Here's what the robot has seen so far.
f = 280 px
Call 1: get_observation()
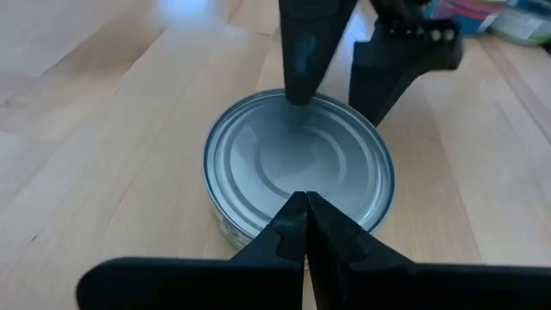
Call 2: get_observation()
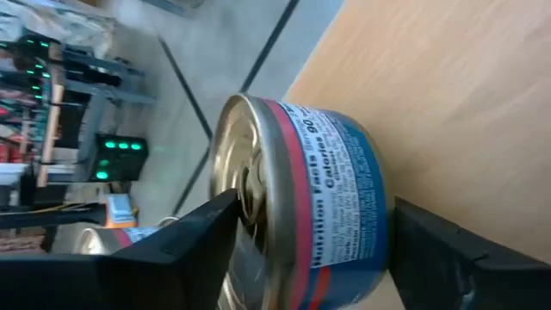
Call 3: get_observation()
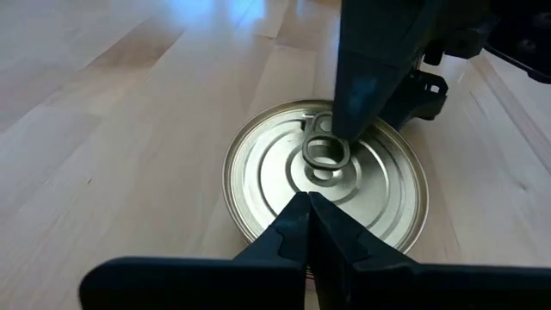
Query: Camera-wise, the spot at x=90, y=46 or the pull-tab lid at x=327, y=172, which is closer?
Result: pull-tab lid at x=327, y=172
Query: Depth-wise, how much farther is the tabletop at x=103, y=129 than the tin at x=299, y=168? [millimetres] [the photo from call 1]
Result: 36
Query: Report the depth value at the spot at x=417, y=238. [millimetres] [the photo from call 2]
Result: 78
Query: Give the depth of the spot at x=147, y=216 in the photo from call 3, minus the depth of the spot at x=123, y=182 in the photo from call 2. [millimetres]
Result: -3015
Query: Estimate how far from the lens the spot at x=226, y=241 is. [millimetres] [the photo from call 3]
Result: 125
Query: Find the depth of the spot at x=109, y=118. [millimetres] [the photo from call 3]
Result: 170
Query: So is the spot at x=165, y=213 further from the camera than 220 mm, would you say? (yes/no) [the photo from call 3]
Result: no
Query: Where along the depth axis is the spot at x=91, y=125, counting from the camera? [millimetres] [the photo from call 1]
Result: 161
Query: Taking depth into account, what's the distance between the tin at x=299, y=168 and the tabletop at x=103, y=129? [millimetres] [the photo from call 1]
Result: 119
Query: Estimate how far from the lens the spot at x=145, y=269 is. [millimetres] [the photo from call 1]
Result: 34
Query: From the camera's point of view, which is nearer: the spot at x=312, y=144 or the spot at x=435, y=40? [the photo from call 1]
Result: spot at x=312, y=144
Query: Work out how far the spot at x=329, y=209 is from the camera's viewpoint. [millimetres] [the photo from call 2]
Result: 80
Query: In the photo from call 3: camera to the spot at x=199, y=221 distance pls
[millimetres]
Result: 130
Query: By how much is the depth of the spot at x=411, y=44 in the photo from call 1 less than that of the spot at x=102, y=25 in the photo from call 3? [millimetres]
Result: 74
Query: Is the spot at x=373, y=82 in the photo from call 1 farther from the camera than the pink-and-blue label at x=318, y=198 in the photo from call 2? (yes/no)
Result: yes
